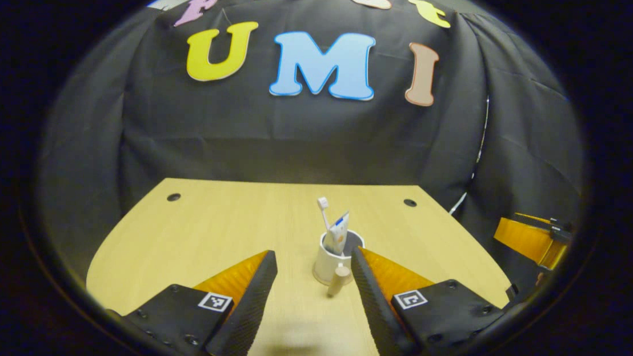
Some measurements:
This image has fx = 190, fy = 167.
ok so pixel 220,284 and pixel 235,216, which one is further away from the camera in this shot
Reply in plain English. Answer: That's pixel 235,216.
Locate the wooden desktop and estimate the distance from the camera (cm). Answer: 203,236, 41.3cm
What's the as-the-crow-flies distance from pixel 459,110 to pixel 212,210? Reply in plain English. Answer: I get 111.3cm.
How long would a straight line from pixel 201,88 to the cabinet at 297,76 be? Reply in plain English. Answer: The camera can't see the cabinet from here.
